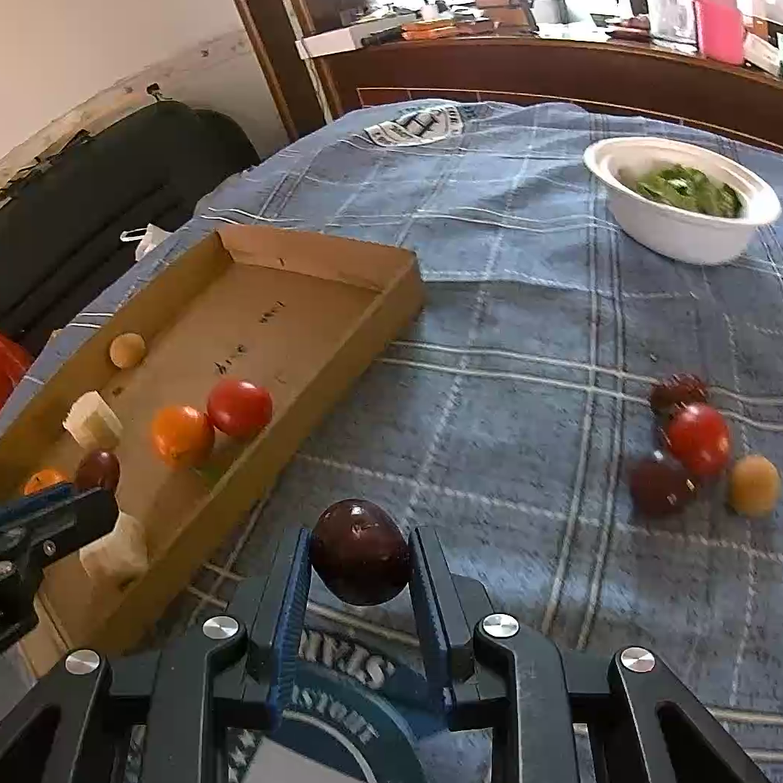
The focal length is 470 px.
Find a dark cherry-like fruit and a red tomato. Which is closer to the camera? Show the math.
Dark cherry-like fruit: pixel (357, 545), depth ~ 11.0 cm
Red tomato: pixel (240, 409), depth ~ 23.0 cm
Depths: 11.0 < 23.0
Closer to the camera: dark cherry-like fruit
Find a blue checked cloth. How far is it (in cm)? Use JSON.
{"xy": [500, 426], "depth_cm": 21.3}
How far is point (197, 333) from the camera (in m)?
0.329
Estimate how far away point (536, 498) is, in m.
0.186
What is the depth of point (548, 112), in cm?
43.2
